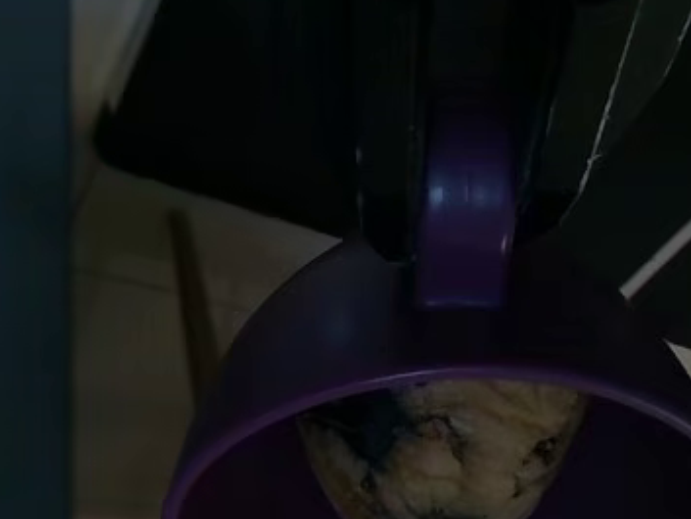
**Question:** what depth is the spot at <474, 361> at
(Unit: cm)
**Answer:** 8 cm.

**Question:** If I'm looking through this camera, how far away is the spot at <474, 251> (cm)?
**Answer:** 8 cm.

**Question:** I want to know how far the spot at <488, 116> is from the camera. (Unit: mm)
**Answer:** 76 mm.

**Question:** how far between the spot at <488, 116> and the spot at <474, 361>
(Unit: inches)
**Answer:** 1 in.

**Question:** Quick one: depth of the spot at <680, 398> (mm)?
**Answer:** 89 mm.

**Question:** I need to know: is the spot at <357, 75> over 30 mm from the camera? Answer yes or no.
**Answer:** Yes.

